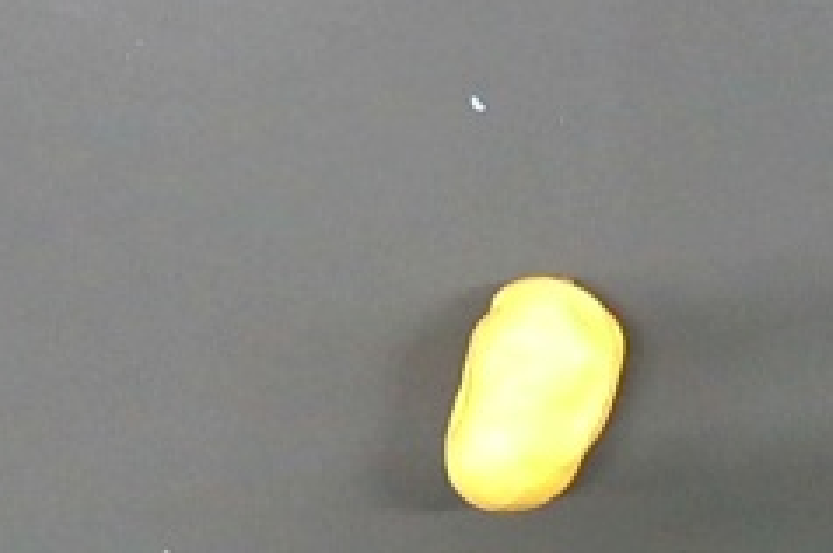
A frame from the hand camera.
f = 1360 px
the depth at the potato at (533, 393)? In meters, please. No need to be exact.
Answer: Estimated at 0.50 m.
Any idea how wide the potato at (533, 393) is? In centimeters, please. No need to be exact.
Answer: 6 cm or so.
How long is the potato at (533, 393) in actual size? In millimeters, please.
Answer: I'd say 91 mm.
